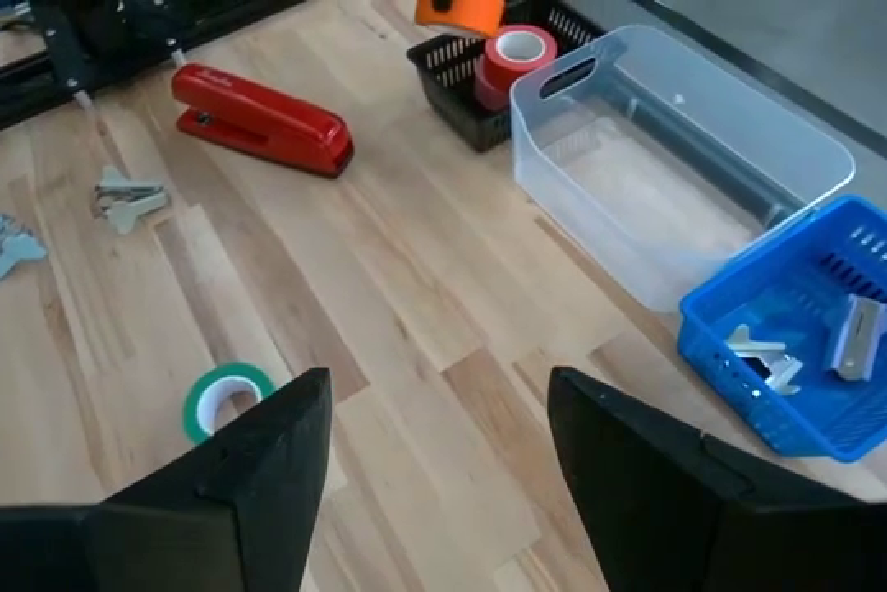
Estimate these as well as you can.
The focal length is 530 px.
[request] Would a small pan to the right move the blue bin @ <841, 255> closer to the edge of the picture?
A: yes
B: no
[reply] B: no
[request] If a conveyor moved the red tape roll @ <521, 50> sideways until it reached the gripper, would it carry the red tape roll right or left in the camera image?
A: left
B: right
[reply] A: left
